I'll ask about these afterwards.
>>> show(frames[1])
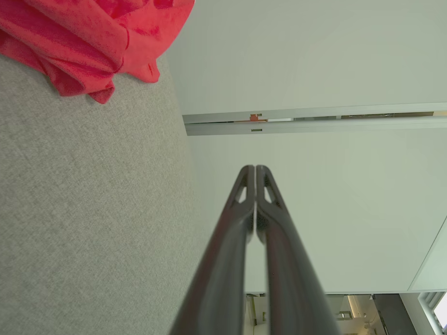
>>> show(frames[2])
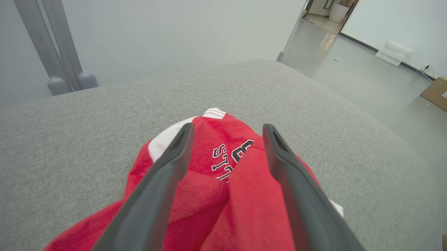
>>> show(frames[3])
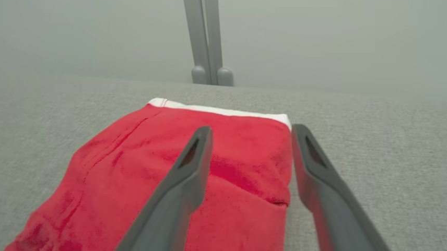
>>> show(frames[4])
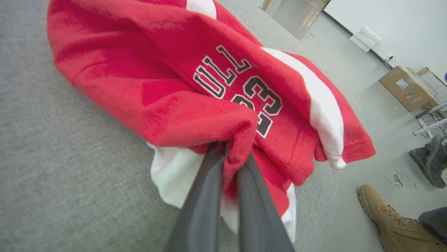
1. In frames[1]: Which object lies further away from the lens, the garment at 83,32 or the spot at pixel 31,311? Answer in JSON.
{"result": "spot at pixel 31,311"}
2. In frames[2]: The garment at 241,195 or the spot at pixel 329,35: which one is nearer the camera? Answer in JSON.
{"result": "garment at 241,195"}
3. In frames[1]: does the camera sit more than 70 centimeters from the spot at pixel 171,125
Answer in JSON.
{"result": false}
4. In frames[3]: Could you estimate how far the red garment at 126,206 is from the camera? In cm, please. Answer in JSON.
{"result_cm": 16.4}
